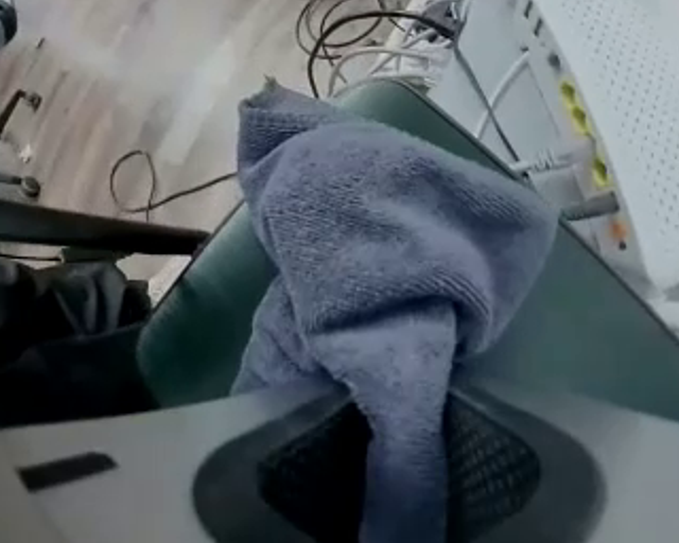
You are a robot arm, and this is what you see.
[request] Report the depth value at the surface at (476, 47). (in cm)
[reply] 14.3 centimeters
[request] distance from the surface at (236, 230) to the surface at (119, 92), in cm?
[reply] 104.2 centimeters
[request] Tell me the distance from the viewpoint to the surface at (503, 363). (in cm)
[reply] 10.5 centimeters
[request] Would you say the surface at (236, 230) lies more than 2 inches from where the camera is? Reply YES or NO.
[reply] YES
